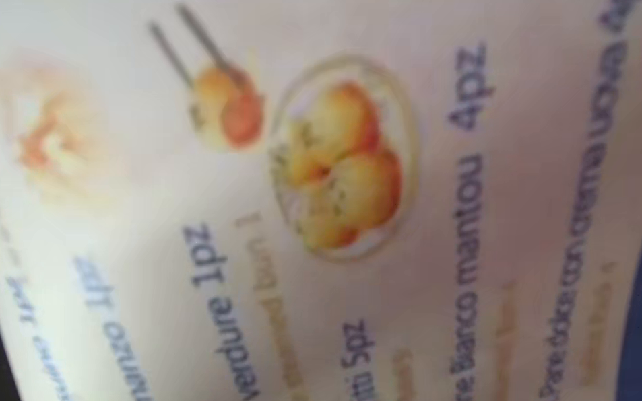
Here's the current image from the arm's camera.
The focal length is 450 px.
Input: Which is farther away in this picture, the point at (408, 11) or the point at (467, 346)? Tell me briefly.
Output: My answer is the point at (467, 346).
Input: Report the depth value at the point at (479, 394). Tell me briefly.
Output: That's 8.3 cm.
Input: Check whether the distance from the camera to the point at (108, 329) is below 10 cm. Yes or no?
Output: yes
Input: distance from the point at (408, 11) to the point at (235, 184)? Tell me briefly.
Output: Roughly 2.8 cm.
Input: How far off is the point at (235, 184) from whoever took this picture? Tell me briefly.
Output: 6.1 cm from the camera.
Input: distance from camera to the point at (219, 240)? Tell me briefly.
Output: Around 6.4 cm.
